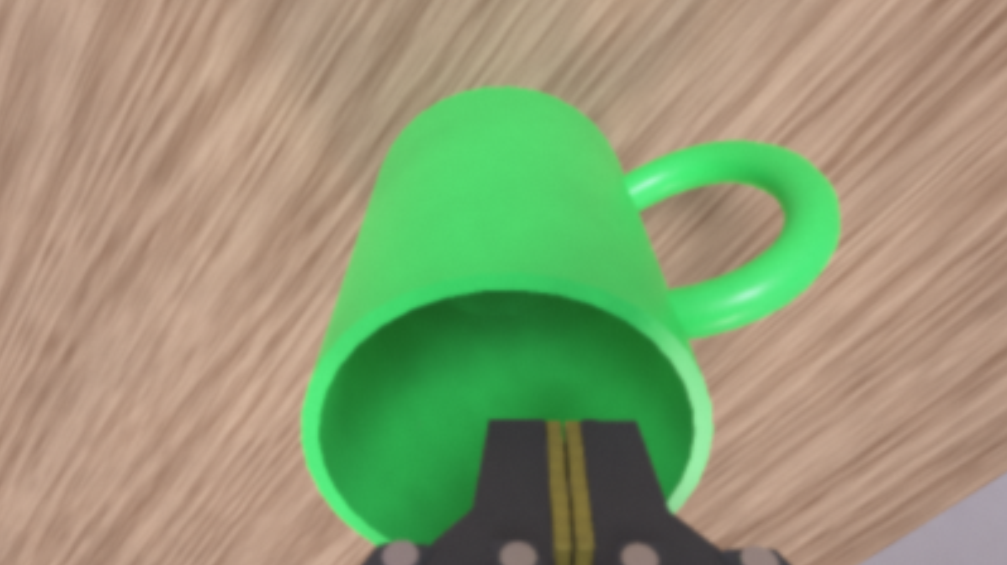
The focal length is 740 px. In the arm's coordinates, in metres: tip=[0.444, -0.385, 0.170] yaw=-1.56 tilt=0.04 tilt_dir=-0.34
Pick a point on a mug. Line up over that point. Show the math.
Mug: at (528, 354)
Where the gripper would land: (532, 208)
Gap right in the image ~ -0.001 m
Gap up in the image ~ -0.035 m
Image right, in the arm's axes = (cos(yaw), sin(yaw)) = (cos(-1.56), sin(-1.56)) = (0.011, -1.000)
Image up, in the arm's axes = (-sin(yaw), cos(yaw)) = (1.000, 0.011)
Move = gap right * image right + gap up * image up = -0.001 * (0.011, -1.000) + (-0.035) * (1.000, 0.011) = (-0.035, 0.001) m
Goal = tip + move = (0.444, -0.385) + (-0.035, 0.001) = (0.409, -0.384) m
Distance to move = sqrt((-0.035)**2 + 0.001**2) = 0.035 m
Lined up before moving (within 0.02 m)? 0.035 >= 0.02, so no
